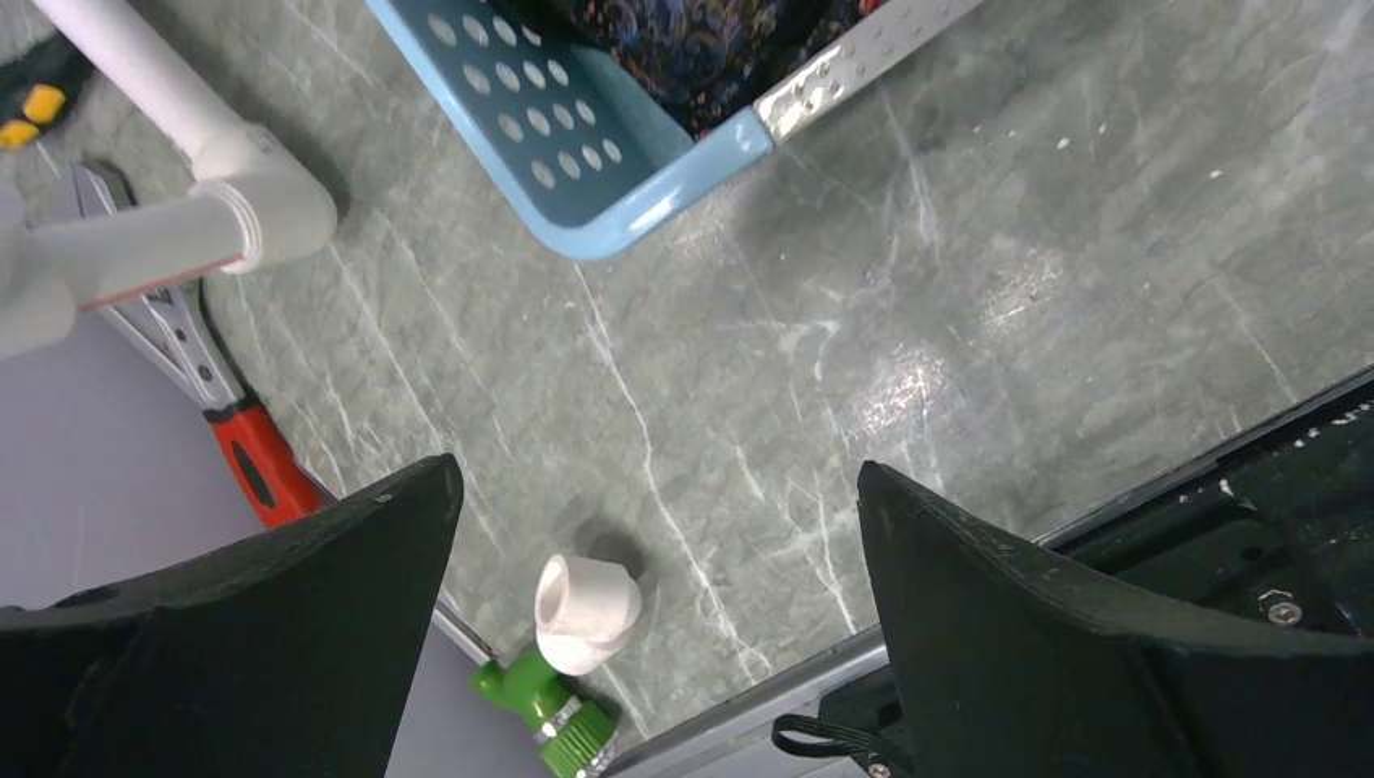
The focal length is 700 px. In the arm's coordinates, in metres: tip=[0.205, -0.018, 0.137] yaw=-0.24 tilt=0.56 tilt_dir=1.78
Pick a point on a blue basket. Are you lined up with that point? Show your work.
Blue basket: at (598, 169)
Spot straight below the gripper: (763, 313)
Gap right in the image ≈ -0.047 m
Gap up in the image ≈ 0.054 m
Image right, in the arm's axes = (cos(yaw), sin(yaw)) = (cos(-0.24), sin(-0.24)) = (0.971, -0.238)
Image up, in the arm's axes = (-sin(yaw), cos(yaw)) = (0.238, 0.971)
Move = gap right * image right + gap up * image up = -0.047 * (0.971, -0.238) + 0.054 * (0.238, 0.971) = (-0.033, 0.064) m
Target = tip + move = (0.205, -0.018) + (-0.033, 0.064) = (0.172, 0.046) m
Distance to move = sqrt((-0.033)^2 + 0.064^2) = 0.072 m
Lined up (within 0.02 m)? 0.072 >= 0.02, so no
